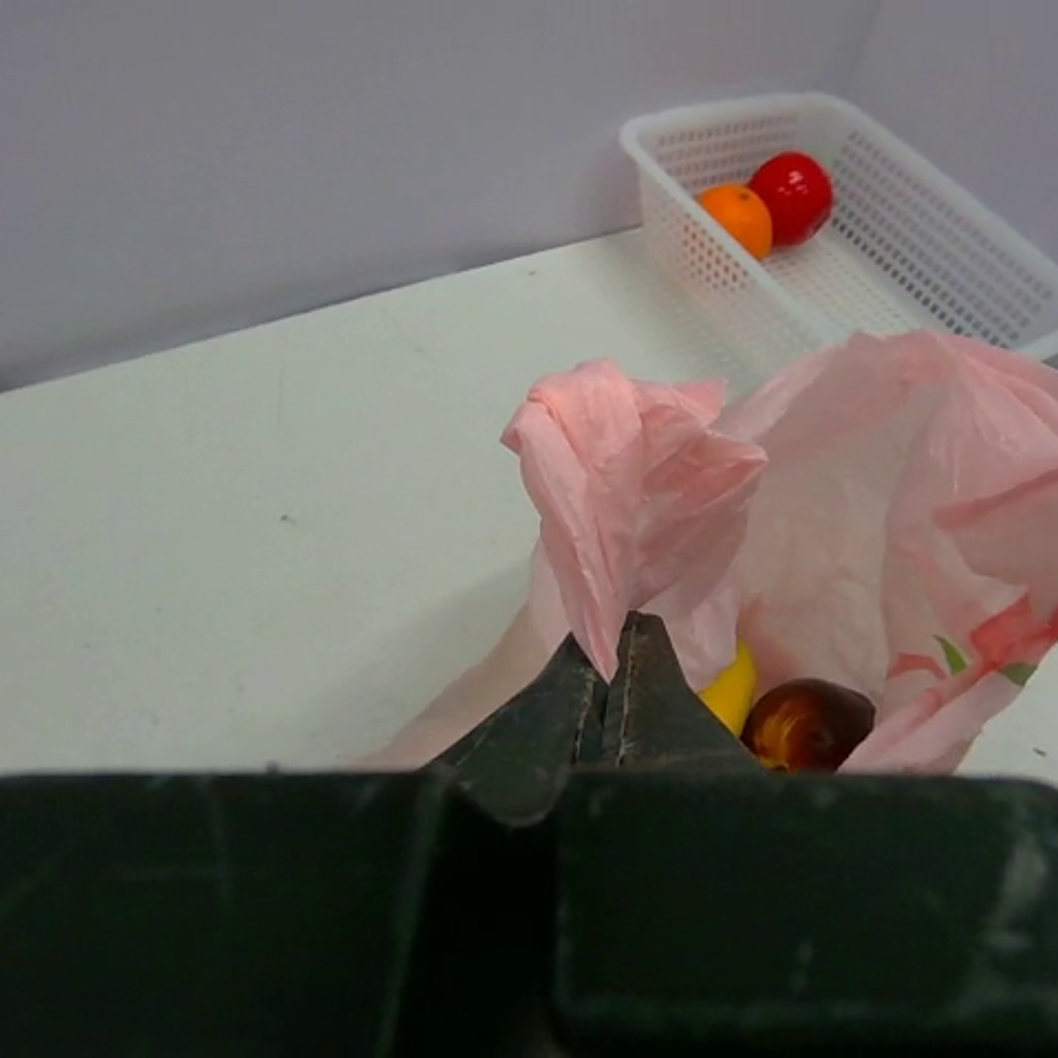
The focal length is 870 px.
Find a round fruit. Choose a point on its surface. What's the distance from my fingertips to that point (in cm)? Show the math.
Where the fingertips would meet: pixel (624, 634), depth ≈ 14.9 cm
Round fruit: pixel (792, 186), depth ≈ 74.4 cm
Ahead = object depth − fingertip depth = 74.4 − 14.9 = 59.5 cm
Right of the fingertips ≈ 12.3 cm
Down from the fingertips ≈ -31.9 cm
Straight-line distance = √(ahead² + right² + down²) = √(59.5² + 12.3² + (-31.9)²) = 68.6 cm
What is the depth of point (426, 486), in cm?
56.6
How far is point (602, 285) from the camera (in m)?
0.726
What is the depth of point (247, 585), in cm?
49.8
